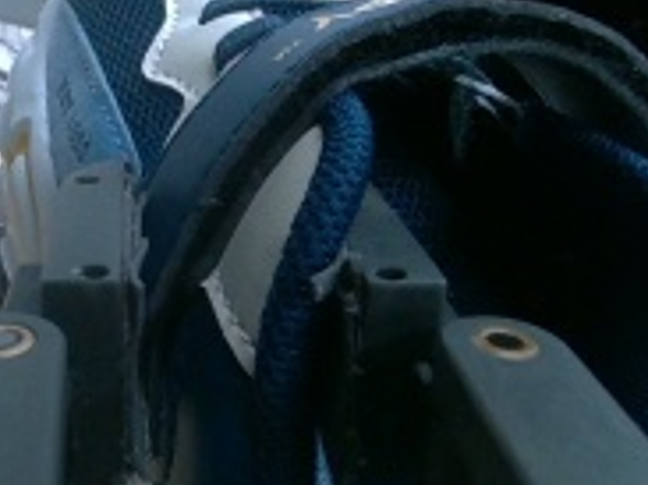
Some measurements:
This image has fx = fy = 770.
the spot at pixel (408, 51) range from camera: 93 mm
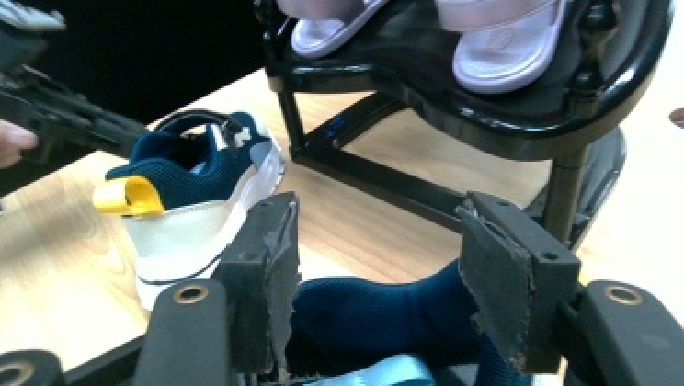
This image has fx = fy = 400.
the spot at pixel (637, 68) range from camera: 190 mm
